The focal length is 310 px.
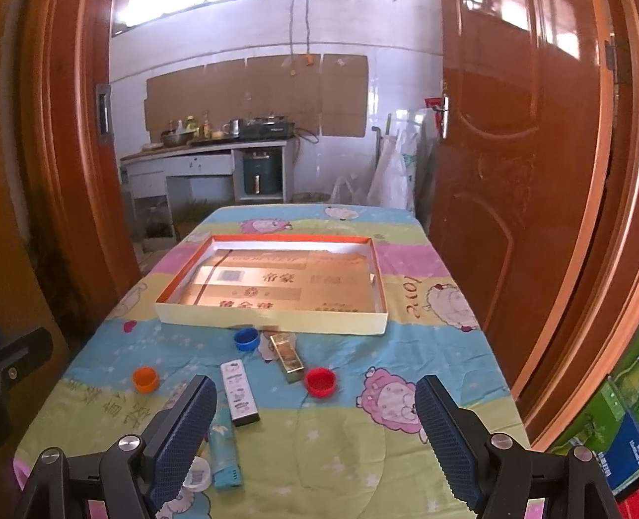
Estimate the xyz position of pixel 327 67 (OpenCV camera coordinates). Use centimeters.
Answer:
(6.3, -144.9, 196.9)

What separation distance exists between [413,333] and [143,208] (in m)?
2.26

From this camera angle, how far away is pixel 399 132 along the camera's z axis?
4.923 feet

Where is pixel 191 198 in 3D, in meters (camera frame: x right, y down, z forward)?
(-0.984, -0.493, 2.215)

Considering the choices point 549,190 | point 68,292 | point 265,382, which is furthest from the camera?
point 549,190

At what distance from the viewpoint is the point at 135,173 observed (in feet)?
6.05

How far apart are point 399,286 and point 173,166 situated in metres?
1.87

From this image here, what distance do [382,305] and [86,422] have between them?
377mm

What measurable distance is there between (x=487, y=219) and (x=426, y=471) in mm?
778

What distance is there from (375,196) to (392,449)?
1620 millimetres

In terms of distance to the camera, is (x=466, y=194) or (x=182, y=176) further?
(x=182, y=176)

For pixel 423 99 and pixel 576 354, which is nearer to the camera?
pixel 576 354

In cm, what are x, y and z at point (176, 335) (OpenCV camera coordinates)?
(-18.4, 9.3, 35.4)

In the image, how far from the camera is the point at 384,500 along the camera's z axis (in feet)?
0.58

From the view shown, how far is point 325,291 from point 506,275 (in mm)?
543

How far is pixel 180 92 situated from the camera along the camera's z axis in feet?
6.71

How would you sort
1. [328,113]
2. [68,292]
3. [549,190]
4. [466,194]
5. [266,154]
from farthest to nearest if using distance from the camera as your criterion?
1. [328,113]
2. [266,154]
3. [466,194]
4. [549,190]
5. [68,292]

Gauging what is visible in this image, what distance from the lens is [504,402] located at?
10.12 inches

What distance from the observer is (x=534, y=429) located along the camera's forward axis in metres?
0.52

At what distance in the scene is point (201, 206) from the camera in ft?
7.16

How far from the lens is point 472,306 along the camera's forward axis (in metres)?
0.88

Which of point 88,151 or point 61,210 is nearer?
point 61,210

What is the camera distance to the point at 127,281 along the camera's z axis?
0.45 m
